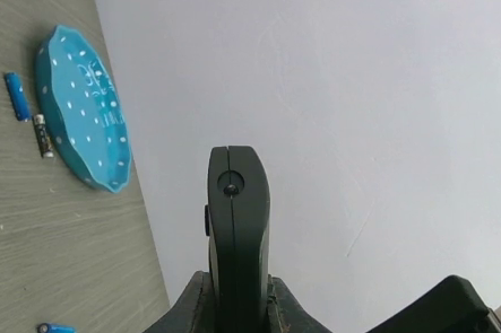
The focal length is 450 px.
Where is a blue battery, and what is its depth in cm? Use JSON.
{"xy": [14, 81], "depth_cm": 39.6}
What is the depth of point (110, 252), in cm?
54.1
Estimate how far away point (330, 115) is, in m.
0.73
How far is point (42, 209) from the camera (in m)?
0.41
